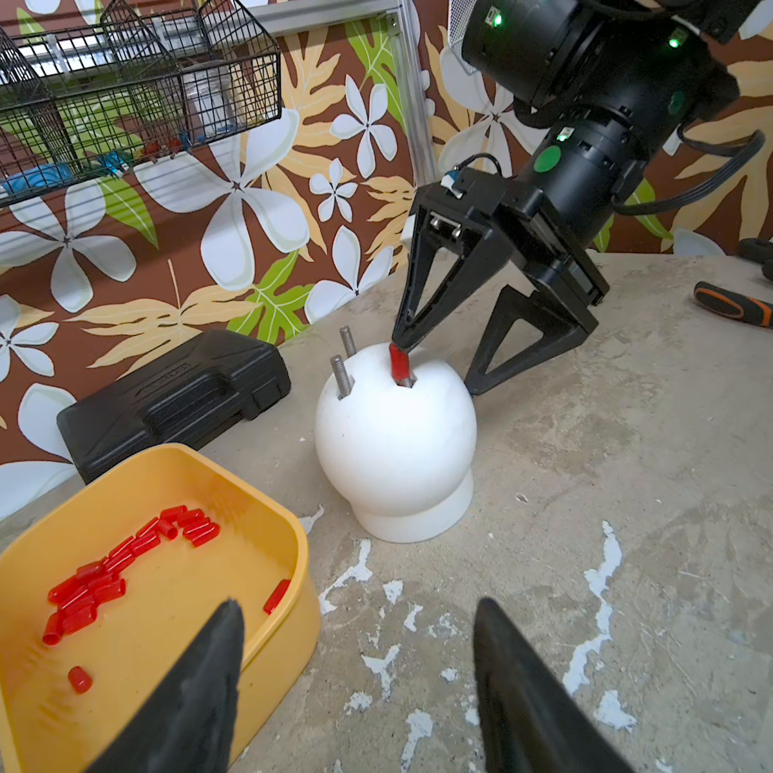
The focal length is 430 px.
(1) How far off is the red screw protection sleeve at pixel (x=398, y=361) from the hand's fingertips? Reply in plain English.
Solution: The red screw protection sleeve at pixel (x=398, y=361) sits 0.180 m from the gripper's fingertips.
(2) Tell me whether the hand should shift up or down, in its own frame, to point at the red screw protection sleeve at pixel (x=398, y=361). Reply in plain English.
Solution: To aim directly at the red screw protection sleeve at pixel (x=398, y=361), the end effector must shift, in its own frame, down.
